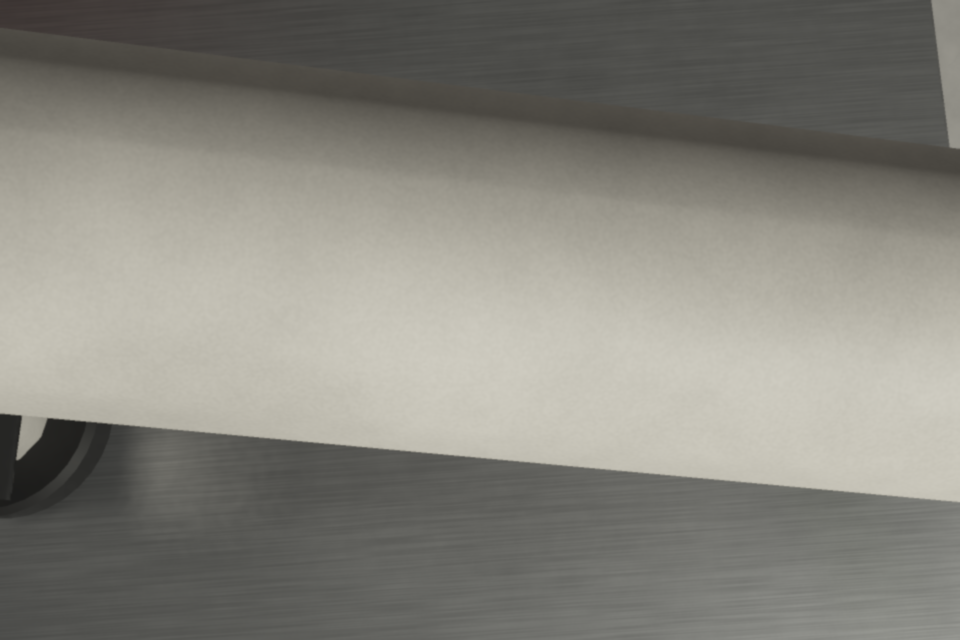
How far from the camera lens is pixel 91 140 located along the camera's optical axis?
0.716ft

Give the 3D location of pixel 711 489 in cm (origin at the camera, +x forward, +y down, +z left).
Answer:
(73.3, 8.8, -12.1)

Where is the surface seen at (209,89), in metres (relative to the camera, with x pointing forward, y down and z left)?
(0.228, -0.037, 0.044)

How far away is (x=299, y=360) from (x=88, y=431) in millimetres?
515

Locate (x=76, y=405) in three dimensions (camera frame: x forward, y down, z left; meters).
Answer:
(0.235, 0.014, 0.068)

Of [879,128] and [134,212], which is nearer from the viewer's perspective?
[134,212]

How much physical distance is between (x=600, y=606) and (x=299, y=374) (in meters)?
0.524

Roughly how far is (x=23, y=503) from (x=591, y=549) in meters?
0.289

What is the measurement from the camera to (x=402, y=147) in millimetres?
228

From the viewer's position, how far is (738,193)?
0.234 meters

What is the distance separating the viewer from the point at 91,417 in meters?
0.241

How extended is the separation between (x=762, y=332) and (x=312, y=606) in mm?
534

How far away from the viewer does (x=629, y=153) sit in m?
0.236

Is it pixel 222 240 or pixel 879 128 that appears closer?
pixel 222 240

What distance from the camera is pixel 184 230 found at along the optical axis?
0.218 m

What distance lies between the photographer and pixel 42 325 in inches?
8.64

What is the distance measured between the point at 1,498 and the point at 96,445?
99 mm

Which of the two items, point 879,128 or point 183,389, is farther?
point 879,128

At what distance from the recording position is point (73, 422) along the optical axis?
70.9 cm

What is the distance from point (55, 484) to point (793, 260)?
0.551 metres

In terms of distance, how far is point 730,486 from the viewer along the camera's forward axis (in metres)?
0.733
